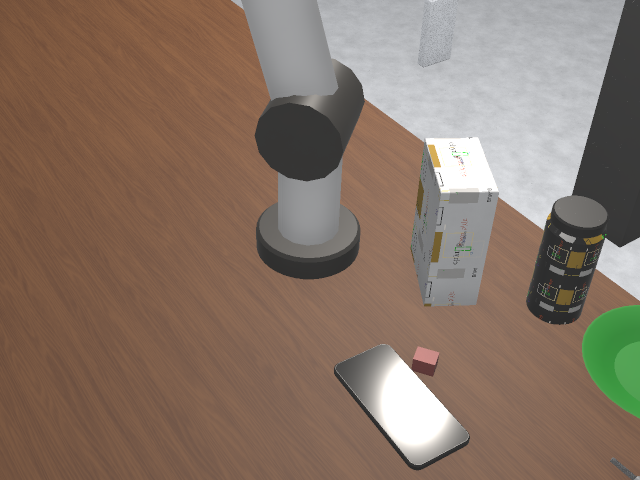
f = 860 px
Operator: Quick one: depth of the phone seen at x=401, y=406?
Robot: approximately 89 centimeters
Operator: Give me the depth of point x=139, y=105.
Robot: approximately 134 centimeters
Operator: camera to the box seen at x=452, y=220 distance pls
Robot: approximately 93 centimeters
